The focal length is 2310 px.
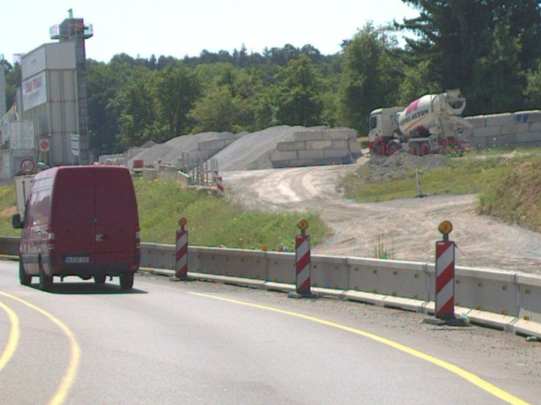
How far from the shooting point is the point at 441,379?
21.5 meters

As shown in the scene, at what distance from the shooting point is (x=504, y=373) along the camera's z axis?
73.6 feet

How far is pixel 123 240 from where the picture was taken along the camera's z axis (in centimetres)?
4757

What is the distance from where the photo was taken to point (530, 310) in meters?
30.8

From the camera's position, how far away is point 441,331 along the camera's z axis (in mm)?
29525

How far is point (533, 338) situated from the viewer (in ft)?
91.9

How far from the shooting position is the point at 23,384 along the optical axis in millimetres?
20544
